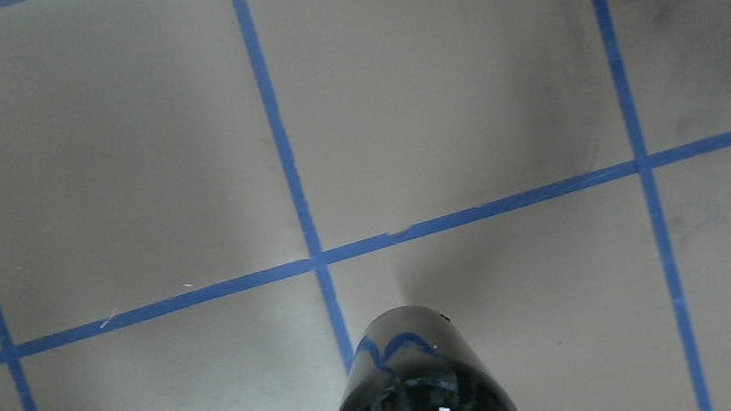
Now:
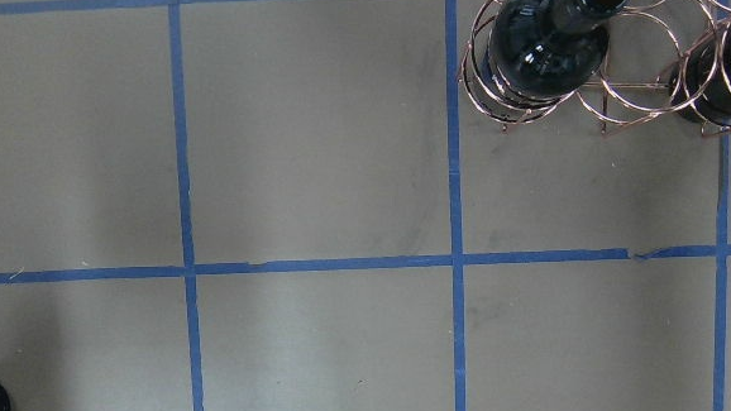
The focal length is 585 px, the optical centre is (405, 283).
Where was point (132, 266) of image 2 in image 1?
[248, 273]
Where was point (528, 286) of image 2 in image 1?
out of view
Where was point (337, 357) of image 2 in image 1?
[522, 321]
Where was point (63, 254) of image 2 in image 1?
[163, 281]
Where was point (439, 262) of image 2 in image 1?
[621, 173]
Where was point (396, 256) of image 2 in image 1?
[566, 178]
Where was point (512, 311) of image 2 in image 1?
[725, 210]
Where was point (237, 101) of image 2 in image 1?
[329, 40]
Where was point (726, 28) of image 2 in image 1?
out of view
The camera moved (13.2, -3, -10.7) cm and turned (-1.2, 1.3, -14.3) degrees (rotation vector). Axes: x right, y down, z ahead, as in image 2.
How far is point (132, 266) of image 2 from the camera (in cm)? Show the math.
Same point in image 1: (248, 273)
Lens distortion: small
Corrected for the turn = (248, 273) rotated by (1.2, -1.3, 14.3) degrees = (243, 220)
Disparity in x = 243 - 132 = 111 px
Pixels from centre = 243 - 405 = -162 px
Depth = (focal length · move right - pixels from centre · move ahead) / disparity = (585 · 13.2 - (-162) · (-10.7)) / 111 = (7722 - 1733.4) / 111 = 5988.6 / 111 = 54.0 cm
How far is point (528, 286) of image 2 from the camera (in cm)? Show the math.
Same point in image 1: out of view, so can't triangulate
Depth ≈ 53.2 cm
